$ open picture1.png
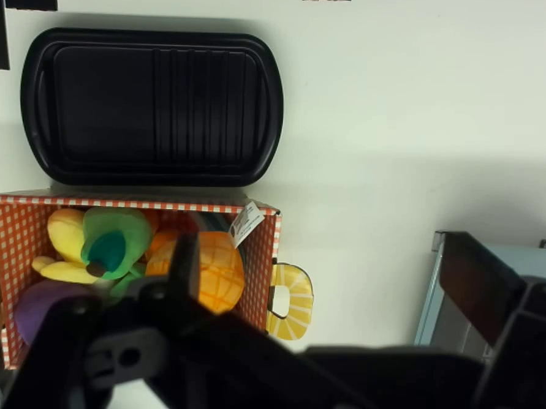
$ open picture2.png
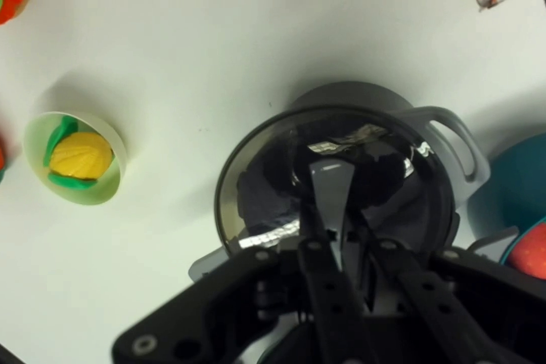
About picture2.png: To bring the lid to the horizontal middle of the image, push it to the left.
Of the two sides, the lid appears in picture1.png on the left.
